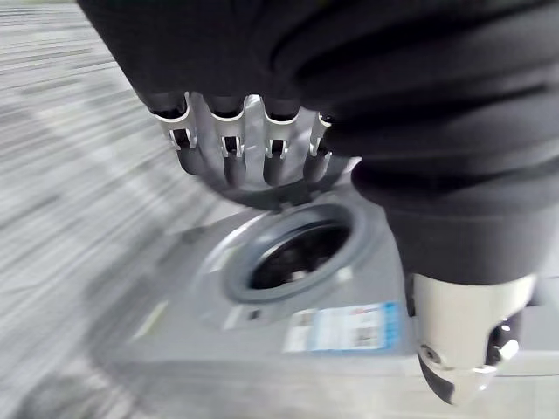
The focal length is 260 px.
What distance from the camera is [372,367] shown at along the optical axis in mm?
290

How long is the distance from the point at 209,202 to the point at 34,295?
22.43 inches

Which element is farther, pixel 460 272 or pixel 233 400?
pixel 233 400

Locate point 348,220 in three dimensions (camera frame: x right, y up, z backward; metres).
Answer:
(0.131, -0.003, -0.541)

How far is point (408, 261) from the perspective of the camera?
14.3cm

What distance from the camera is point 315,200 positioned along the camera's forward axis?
68.7 cm

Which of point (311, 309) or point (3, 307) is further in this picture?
point (3, 307)

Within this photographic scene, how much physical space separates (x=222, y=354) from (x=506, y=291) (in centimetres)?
36.8

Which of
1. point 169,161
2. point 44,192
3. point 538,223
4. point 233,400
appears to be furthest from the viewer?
point 169,161

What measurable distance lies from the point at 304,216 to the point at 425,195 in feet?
1.96

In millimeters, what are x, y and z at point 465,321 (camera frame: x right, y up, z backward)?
(104, -59, -151)

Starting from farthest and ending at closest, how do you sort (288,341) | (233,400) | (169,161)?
(169,161) > (233,400) > (288,341)

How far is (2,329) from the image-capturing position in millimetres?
474

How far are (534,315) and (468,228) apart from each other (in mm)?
223

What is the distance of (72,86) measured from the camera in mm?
708

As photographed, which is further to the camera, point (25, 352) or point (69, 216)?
point (69, 216)

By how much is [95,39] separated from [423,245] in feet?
3.55

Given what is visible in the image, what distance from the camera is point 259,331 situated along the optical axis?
1.285ft

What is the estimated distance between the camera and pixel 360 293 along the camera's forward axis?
35.4cm

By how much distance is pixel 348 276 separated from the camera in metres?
0.39

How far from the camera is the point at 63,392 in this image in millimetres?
521

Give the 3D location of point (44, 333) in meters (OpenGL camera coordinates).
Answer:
(-0.480, -0.227, -0.523)

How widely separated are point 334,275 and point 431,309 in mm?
252
